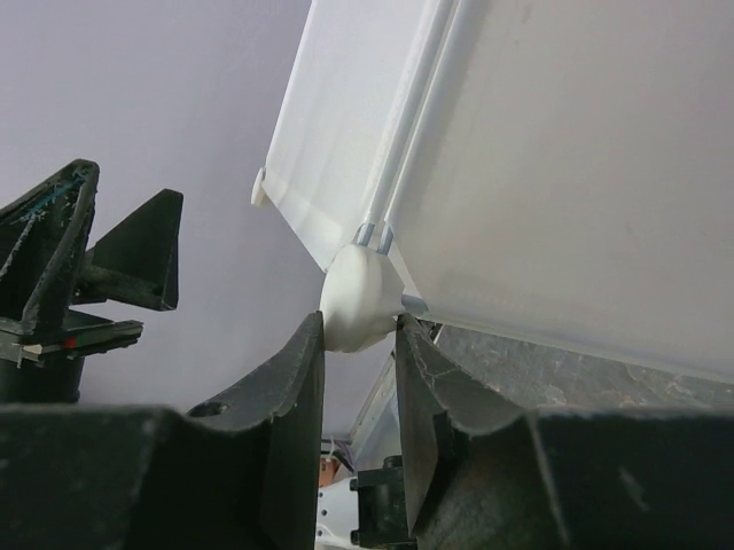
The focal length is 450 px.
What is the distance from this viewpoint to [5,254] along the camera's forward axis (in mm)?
202

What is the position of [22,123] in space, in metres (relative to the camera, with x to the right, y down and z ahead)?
(-0.377, -0.168, 0.486)

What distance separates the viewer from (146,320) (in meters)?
0.636

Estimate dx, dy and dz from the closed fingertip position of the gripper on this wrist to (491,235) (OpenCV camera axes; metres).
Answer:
(0.044, -0.031, 0.002)

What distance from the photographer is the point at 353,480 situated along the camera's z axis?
0.442 metres

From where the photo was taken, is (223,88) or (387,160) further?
(223,88)

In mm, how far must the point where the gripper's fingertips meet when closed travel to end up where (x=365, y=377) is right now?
656

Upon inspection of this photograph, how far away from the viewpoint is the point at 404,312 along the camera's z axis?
0.140m

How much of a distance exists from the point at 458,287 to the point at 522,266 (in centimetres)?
2.6

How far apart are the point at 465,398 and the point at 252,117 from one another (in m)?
0.524

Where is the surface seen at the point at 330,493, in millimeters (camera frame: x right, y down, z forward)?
(-36, 215, 441)

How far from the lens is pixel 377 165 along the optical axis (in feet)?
0.481

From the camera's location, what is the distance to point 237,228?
59.8 cm

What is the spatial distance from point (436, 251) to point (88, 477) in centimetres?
12.4

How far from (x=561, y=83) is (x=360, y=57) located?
0.086 m

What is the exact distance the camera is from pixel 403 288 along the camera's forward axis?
0.143 metres

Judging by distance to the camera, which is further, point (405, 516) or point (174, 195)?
point (405, 516)

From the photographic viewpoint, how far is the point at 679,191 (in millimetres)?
165

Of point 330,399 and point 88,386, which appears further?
point 330,399

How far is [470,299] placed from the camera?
0.153 m

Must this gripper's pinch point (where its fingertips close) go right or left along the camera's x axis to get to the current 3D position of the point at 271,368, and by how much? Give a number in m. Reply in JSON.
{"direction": "left", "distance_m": 0.019}

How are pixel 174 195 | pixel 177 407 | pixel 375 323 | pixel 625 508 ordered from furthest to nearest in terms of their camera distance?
pixel 177 407 > pixel 174 195 > pixel 375 323 > pixel 625 508

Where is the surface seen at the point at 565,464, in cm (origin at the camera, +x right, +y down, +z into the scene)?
(1.4, 1.3, 3.2)

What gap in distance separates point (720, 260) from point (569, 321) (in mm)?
70

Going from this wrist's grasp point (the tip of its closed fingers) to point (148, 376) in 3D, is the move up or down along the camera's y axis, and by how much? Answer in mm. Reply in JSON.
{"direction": "down", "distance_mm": 137}

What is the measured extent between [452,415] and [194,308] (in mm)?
632

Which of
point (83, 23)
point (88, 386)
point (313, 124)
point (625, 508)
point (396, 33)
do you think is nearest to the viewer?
point (625, 508)
